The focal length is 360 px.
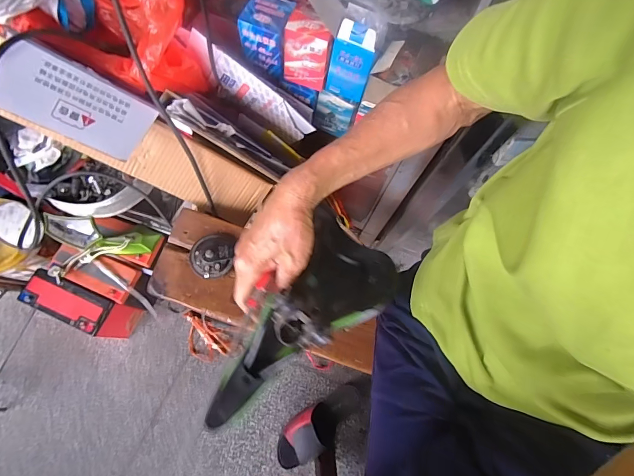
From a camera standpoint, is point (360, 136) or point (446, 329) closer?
point (360, 136)

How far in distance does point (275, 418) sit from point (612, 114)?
0.887 meters

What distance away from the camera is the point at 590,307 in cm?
22.5

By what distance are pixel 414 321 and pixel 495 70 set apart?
28.5 cm

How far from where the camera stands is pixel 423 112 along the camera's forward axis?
13.21 inches

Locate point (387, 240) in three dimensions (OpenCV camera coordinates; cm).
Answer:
(17.9, 0.6, 91.5)

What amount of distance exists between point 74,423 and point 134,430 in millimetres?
139

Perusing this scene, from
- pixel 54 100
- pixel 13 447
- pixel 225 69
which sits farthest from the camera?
pixel 13 447

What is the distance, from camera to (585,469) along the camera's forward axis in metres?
0.324

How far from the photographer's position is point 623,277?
200mm

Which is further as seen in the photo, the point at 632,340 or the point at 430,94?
the point at 430,94

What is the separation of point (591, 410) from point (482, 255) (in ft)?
0.601

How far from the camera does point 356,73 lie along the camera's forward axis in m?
0.494

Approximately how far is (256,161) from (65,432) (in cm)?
80.3

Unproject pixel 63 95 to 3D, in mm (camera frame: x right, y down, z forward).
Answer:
(-317, -178, 452)

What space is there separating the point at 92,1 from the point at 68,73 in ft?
0.565

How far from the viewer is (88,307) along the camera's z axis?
75.7cm

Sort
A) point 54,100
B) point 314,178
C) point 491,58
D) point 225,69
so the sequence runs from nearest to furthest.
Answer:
point 491,58 < point 314,178 < point 54,100 < point 225,69

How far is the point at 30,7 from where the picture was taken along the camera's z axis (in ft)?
1.576

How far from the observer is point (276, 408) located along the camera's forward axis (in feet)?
2.856

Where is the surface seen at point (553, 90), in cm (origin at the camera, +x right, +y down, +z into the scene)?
(11.5, -7.2, 17.7)

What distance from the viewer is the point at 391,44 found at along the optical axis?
0.477 m

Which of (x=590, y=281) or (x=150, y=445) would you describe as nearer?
(x=590, y=281)
